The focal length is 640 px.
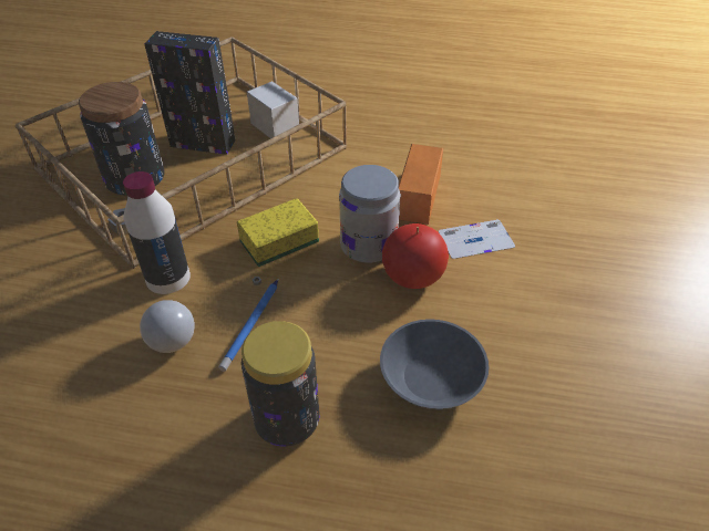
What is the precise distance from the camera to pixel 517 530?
569 mm

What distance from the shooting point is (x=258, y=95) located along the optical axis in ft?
3.156

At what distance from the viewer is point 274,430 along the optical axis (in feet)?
1.968

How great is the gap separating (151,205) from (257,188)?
236 mm

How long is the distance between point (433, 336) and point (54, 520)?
1.327 feet

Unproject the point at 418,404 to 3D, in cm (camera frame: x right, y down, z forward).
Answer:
(6.2, 13.5, 62.2)

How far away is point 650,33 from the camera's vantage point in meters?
1.218

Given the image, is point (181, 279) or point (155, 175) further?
point (155, 175)

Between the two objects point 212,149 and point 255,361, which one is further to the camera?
point 212,149

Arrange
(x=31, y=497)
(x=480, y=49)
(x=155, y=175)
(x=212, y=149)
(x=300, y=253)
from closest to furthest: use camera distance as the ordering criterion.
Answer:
(x=31, y=497) < (x=300, y=253) < (x=155, y=175) < (x=212, y=149) < (x=480, y=49)

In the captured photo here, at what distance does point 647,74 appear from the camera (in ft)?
3.654

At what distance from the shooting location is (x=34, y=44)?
1.194 meters

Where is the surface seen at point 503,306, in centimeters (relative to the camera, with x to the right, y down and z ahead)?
(17.4, 4.8, 74.9)

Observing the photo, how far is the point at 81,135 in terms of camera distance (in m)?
0.991

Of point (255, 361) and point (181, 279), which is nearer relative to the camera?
point (255, 361)

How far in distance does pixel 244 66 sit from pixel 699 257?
787 mm

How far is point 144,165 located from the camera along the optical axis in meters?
0.862

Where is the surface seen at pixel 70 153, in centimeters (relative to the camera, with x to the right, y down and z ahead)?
(-41.9, -16.6, 94.8)

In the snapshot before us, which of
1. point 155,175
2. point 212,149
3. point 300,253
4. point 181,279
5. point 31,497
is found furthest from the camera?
point 212,149

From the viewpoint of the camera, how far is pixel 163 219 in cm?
69.4

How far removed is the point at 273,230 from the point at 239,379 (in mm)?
198

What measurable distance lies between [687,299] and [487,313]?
0.239m

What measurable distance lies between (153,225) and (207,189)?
0.720 feet
